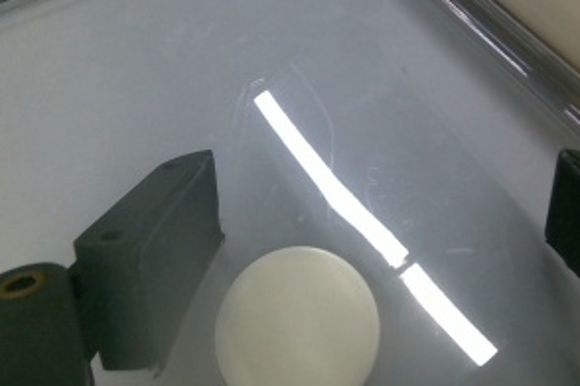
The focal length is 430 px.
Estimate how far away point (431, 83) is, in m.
0.130
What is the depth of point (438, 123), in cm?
12.4
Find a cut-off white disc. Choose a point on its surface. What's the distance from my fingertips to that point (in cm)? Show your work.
Where the fingertips would meet: at (378, 181), depth ≈ 11.2 cm
Cut-off white disc: at (296, 333), depth ≈ 9.3 cm
Forward = object depth − fingertip depth = 9.3 − 11.2 = -1.9 cm
Right of the fingertips ≈ -1.9 cm
Down from the fingertips ≈ 3.2 cm
Distance = √(forward² + right² + down²) = √((-1.9)² + (-1.9)² + 3.2²) = 4.2 cm
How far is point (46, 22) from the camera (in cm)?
14.3
